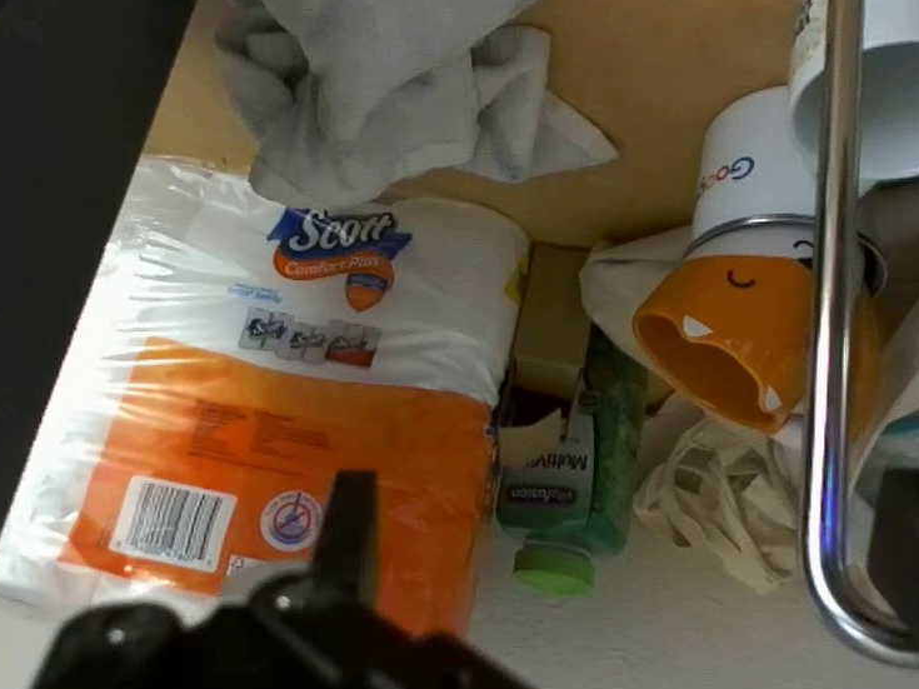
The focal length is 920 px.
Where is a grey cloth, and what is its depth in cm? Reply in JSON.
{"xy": [384, 86], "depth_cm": 42.5}
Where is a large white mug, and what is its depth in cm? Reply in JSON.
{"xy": [912, 68], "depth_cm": 38.5}
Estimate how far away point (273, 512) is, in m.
0.54
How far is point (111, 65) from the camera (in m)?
0.35
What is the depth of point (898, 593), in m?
0.15
